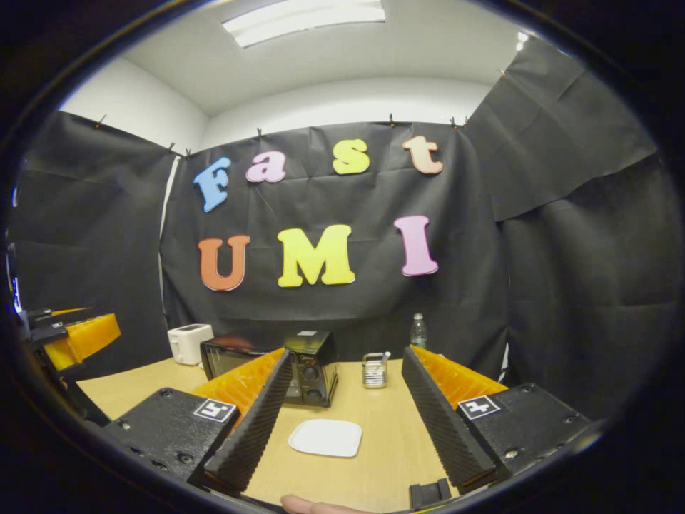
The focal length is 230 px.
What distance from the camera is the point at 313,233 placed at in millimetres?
1097

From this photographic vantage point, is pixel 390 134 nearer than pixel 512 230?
No

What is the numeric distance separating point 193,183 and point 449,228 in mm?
1581

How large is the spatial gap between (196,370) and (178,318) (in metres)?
0.571

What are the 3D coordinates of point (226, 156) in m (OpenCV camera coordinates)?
(-0.769, -0.760, 1.255)

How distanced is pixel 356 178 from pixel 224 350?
1.050 metres

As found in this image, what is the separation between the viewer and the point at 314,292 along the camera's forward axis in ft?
3.371

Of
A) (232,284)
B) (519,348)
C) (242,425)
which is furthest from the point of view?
(232,284)

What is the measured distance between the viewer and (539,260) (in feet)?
2.238

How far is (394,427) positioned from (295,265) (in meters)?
0.860

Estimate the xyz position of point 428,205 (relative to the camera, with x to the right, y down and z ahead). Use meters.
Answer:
(0.423, -0.286, 1.054)

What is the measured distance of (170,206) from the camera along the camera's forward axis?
46.71 inches

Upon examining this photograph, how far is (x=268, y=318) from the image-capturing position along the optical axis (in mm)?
1013

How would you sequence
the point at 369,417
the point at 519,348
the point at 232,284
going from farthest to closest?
the point at 232,284 → the point at 519,348 → the point at 369,417

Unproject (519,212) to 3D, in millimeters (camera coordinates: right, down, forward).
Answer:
(797, -233, 791)

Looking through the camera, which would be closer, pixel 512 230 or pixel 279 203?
pixel 512 230

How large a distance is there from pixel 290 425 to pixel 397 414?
26.1 cm

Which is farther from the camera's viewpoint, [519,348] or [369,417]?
[519,348]

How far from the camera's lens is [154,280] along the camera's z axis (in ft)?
3.302

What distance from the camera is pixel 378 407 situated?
1.563 ft

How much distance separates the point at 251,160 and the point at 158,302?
112.3cm

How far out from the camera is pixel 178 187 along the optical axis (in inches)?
48.24

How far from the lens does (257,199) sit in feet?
3.798
